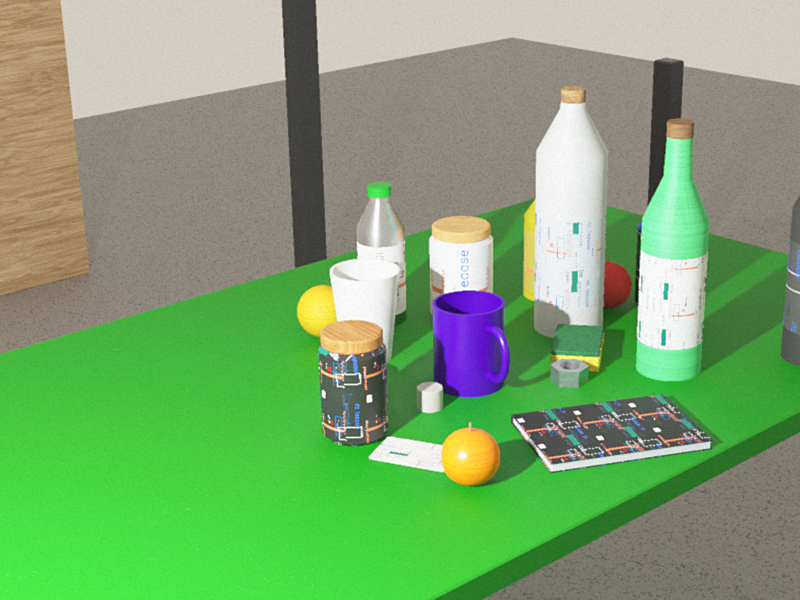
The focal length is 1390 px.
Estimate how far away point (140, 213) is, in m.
4.804
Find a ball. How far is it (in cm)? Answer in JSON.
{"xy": [317, 309], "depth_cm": 174.2}
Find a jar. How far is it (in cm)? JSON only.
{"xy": [353, 382], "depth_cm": 145.6}
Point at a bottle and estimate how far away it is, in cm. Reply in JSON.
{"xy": [570, 219], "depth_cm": 170.1}
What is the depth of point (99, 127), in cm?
601.3
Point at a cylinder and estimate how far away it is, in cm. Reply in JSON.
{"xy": [429, 397], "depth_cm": 155.6}
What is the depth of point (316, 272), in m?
2.015
